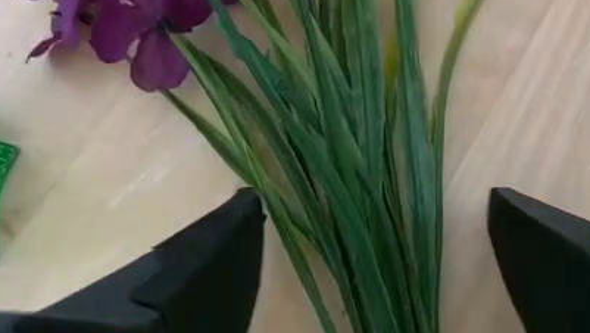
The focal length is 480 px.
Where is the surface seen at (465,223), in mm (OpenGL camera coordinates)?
(41, -14, -114)

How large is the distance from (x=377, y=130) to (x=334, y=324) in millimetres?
46

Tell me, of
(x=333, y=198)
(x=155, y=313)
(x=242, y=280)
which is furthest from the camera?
(x=333, y=198)

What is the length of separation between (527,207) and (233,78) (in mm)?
77

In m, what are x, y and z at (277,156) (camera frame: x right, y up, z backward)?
(-0.004, 0.003, -0.120)

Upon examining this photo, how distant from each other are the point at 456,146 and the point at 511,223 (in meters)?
0.03

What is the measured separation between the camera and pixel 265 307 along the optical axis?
11.7 cm

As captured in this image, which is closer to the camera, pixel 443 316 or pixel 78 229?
pixel 443 316

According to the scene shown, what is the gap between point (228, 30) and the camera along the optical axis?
0.12 metres

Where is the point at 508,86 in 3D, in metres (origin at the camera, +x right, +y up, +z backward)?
(0.056, 0.021, -0.119)

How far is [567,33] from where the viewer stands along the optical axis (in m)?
0.12

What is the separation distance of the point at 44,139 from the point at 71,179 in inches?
0.63

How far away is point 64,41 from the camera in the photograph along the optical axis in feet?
0.48

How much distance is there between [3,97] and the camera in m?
0.15

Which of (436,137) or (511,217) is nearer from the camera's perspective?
(511,217)

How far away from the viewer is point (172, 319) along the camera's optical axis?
2.52 inches

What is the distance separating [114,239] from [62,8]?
6.5 cm

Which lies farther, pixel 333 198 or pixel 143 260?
pixel 333 198

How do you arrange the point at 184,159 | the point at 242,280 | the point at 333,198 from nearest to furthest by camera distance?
the point at 242,280 < the point at 333,198 < the point at 184,159

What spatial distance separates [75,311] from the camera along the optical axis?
6.1cm

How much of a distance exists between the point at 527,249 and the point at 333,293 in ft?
0.15

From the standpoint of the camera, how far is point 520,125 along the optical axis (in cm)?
11.6

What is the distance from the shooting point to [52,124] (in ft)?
0.48
